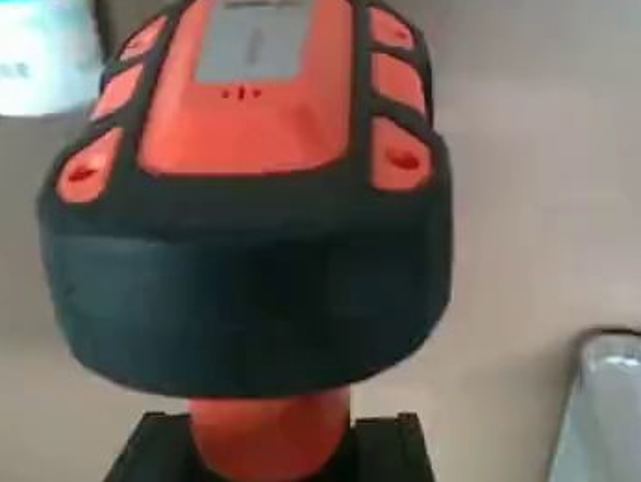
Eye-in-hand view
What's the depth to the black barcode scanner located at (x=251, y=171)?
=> around 90 mm
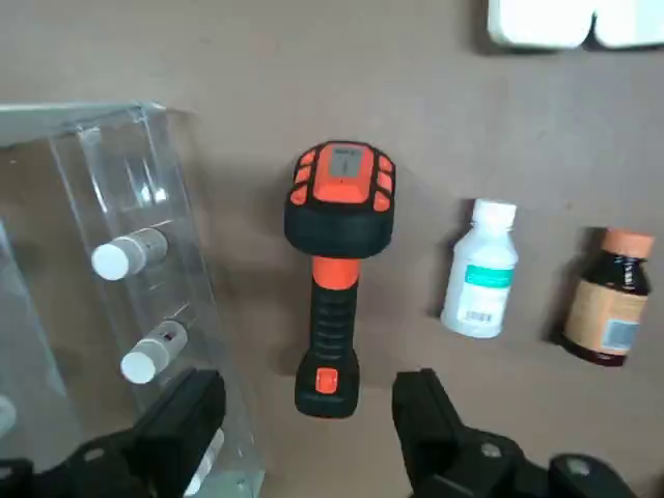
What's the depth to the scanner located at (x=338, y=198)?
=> around 241 mm
